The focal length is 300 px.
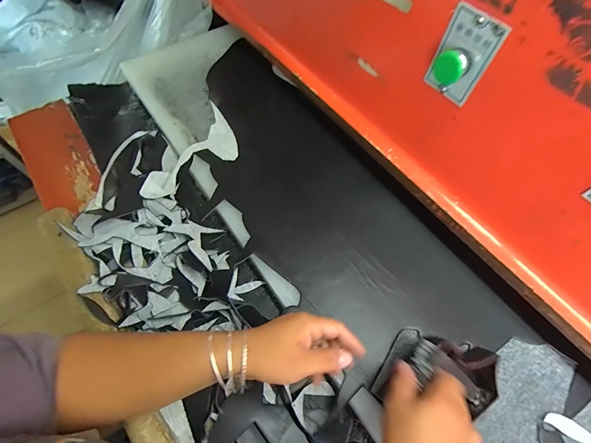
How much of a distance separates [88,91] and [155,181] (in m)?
0.289

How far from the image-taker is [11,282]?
1353 mm

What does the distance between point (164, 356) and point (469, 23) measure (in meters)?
0.457

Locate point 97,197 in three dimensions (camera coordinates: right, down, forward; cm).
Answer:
(-33.2, -4.1, 50.0)

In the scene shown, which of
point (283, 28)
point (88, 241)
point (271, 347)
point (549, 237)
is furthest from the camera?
point (283, 28)

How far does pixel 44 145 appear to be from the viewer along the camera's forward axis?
656 millimetres

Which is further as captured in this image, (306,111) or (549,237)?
(306,111)

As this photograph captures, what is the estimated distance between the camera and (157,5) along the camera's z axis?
25.55 inches

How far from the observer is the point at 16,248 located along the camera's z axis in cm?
134.2

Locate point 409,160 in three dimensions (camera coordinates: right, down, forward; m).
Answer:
(0.182, -0.097, 0.474)

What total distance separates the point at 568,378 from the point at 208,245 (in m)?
0.551

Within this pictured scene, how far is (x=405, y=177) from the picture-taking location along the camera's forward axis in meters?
0.470

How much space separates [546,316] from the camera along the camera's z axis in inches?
15.20

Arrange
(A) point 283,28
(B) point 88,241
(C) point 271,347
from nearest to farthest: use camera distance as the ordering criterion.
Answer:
(C) point 271,347 < (B) point 88,241 < (A) point 283,28

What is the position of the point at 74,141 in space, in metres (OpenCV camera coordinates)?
(-0.449, -0.162, 0.604)

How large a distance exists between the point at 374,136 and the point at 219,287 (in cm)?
35.4

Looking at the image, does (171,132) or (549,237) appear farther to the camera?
(171,132)

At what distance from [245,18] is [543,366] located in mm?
796

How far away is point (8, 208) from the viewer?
4.313ft

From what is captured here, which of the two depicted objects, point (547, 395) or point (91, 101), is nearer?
point (547, 395)

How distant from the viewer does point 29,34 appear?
3.279 feet

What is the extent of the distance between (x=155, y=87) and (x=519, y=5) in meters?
0.633

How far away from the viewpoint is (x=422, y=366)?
33.9 cm
